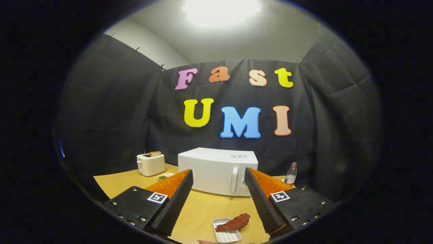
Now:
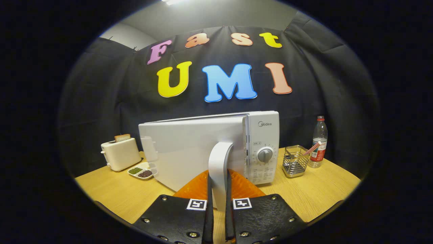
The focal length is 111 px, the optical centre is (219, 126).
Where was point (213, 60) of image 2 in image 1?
[230, 100]
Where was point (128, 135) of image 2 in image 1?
[159, 152]
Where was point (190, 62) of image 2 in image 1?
[213, 100]
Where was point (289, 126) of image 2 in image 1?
[281, 161]
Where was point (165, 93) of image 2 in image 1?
[190, 122]
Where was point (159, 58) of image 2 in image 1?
[186, 87]
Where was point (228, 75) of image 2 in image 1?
[241, 117]
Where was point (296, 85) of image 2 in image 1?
[296, 127]
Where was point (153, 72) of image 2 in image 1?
[180, 99]
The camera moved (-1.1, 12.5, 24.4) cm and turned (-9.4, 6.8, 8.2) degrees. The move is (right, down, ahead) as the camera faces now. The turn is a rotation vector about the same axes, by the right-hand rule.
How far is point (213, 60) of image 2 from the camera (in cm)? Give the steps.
In image 1: (230, 100)
Lens distortion: too large to triangulate
Depth by eye ≈ 66.8 cm
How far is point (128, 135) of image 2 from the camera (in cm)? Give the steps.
In image 1: (159, 152)
Lens distortion: too large to triangulate
Depth by eye ≈ 45.1 cm
